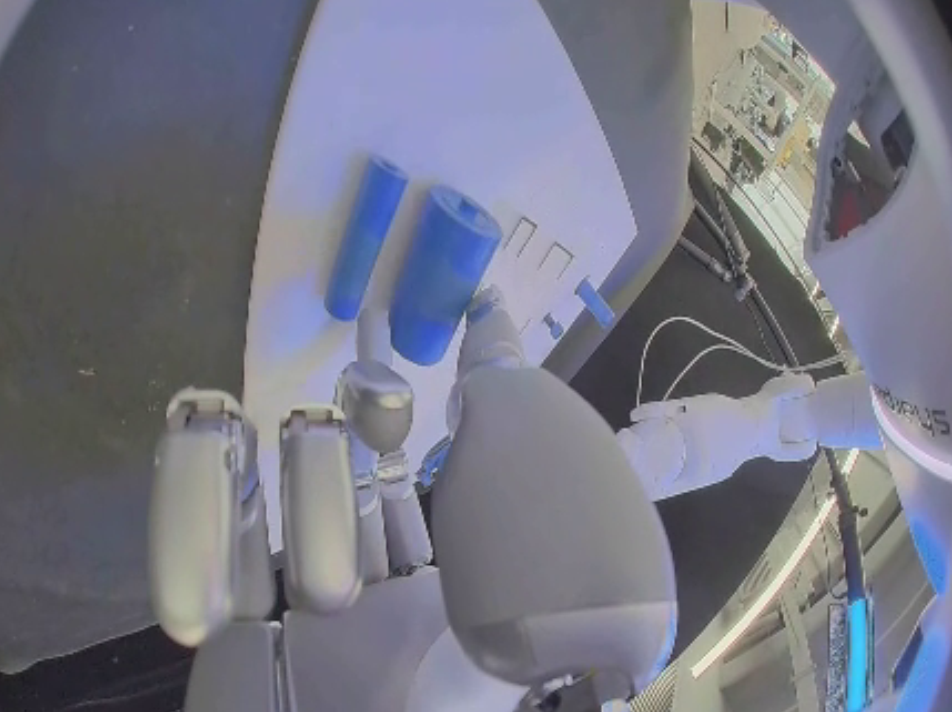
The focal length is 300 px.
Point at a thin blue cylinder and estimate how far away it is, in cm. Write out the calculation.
Position in the image: (369, 234)
Edge pixels: (337, 316), (390, 165)
Apparent size = √((390 - 337)² + (316 - 165)²) = 160 px
True size ≈ 4.8 cm
Distance = focal length × true size / apparent size = 300 × 4.8 / 160 = 9.0 cm
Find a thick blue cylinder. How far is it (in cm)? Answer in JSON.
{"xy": [442, 273], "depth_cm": 10.7}
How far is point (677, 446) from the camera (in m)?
0.322
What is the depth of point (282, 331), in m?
0.112
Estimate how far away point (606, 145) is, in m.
0.153
